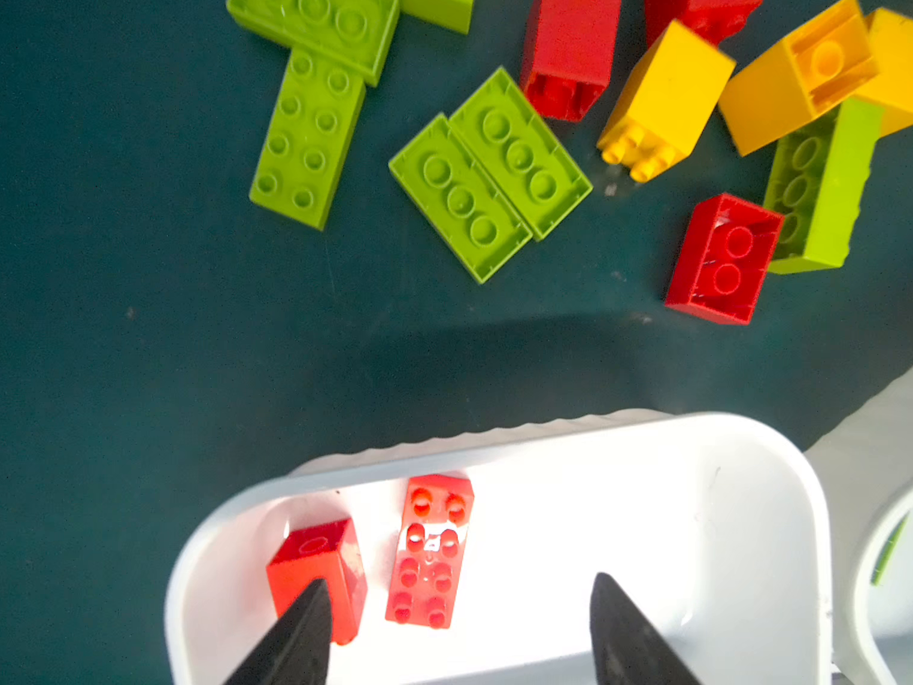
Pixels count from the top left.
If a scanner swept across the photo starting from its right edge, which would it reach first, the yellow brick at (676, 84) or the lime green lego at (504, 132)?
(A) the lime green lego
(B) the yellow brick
(B) the yellow brick
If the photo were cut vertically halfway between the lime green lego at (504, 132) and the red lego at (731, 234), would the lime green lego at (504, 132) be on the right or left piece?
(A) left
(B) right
(A) left
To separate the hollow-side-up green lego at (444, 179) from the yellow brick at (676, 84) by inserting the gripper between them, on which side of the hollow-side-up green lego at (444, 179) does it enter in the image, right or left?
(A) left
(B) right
(B) right
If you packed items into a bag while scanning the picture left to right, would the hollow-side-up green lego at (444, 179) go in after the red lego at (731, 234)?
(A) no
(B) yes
(A) no
